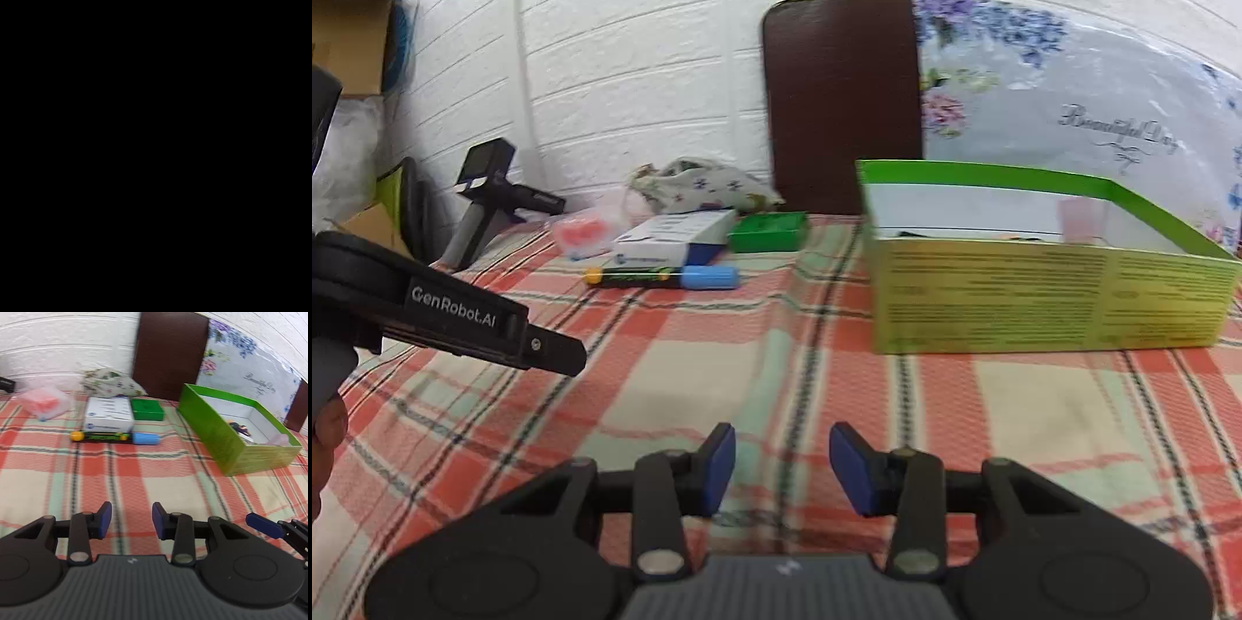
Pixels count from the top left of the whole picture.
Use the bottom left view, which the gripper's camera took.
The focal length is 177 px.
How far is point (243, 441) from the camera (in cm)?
20.9
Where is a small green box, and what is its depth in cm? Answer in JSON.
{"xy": [147, 409], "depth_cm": 32.3}
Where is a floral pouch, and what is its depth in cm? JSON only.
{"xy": [112, 383], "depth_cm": 28.2}
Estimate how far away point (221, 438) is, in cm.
25.2
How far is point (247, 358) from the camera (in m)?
0.342
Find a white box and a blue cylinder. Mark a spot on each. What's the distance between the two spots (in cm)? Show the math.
White box: at (108, 416), depth ≈ 25.9 cm
Blue cylinder: at (146, 438), depth ≈ 26.4 cm
Gap in the image plane ≈ 6.5 cm
Depth gap = 26.4 - 25.9 = 0.5 cm
Distance = √(gap in the image plane² + depth gap²) = √(6.5² + 0.5²) = 6.5 cm
